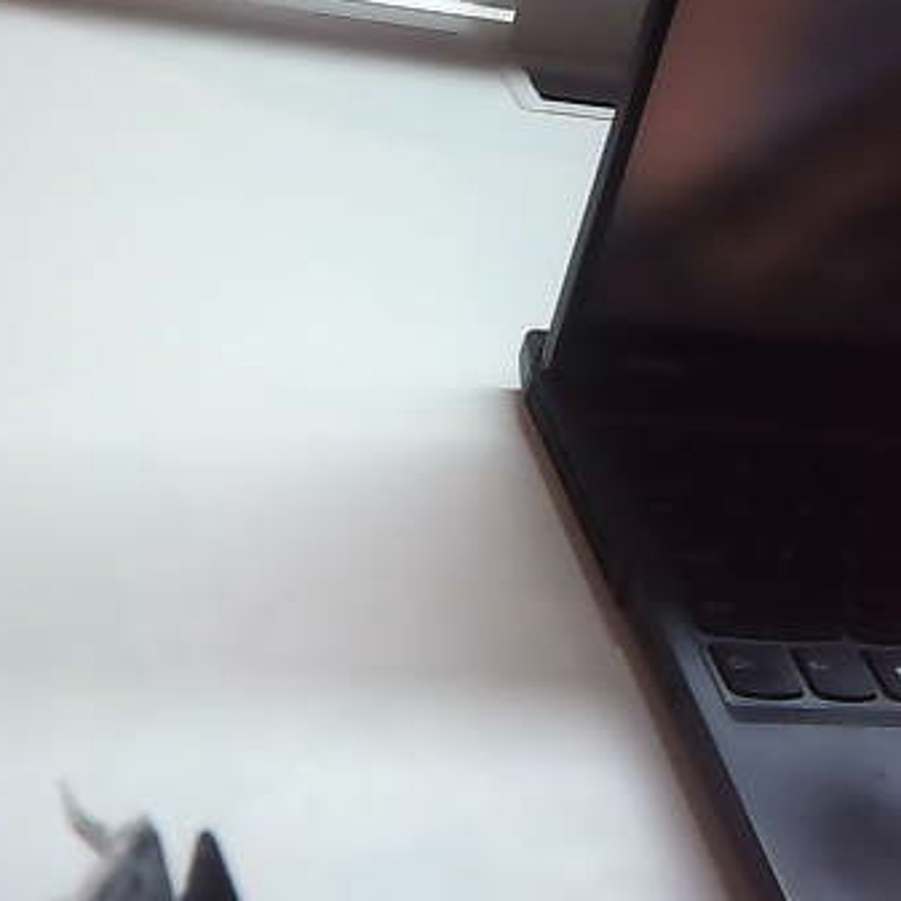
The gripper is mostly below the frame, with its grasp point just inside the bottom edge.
distance from fingertips to the laptop? Roughly is fine. 36 centimeters
